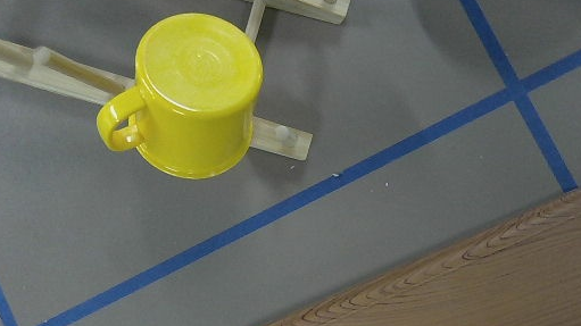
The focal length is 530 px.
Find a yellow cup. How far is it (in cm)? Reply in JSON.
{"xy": [188, 106], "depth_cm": 26.5}
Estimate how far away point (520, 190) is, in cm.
35.9
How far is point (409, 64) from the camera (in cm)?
37.0
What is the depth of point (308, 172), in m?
0.373
